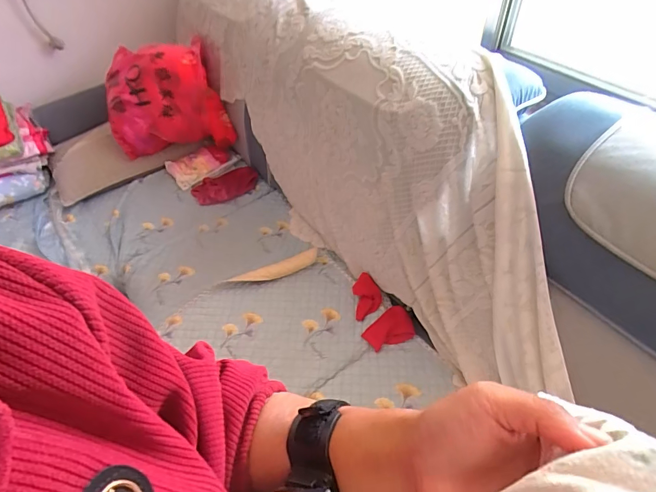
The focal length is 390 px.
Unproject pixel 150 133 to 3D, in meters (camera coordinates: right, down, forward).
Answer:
(-0.615, -0.392, 1.354)

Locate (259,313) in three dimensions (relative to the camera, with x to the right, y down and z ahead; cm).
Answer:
(-18.9, 18.5, 107.1)

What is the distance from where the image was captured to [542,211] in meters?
0.618

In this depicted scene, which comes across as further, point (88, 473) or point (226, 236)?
point (226, 236)

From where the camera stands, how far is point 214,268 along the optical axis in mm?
1187

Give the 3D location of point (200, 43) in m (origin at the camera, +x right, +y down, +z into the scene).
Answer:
(-0.414, -0.657, 1.266)

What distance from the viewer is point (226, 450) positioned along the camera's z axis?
0.286 metres

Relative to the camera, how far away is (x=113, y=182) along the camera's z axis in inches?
55.74

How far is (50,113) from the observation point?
1439mm

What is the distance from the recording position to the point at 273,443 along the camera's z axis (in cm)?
28.7

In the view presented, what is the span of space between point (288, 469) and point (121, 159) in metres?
1.472

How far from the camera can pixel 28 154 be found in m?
1.306

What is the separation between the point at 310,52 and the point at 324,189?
342 mm

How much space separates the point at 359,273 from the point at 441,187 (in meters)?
0.396

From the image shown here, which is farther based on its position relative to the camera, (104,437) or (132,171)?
(132,171)

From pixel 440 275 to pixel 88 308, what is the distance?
0.737 m

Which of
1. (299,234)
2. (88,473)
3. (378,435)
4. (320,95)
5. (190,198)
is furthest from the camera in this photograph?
(190,198)

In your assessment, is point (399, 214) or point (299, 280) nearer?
point (399, 214)

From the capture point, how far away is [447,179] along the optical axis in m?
0.751

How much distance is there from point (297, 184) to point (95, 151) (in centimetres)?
81.3

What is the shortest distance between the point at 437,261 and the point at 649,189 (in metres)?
0.369

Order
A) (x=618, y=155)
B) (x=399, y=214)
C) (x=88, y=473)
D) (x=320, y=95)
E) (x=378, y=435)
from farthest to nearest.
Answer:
(x=320, y=95), (x=399, y=214), (x=618, y=155), (x=378, y=435), (x=88, y=473)

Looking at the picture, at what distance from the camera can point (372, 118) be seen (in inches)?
32.54
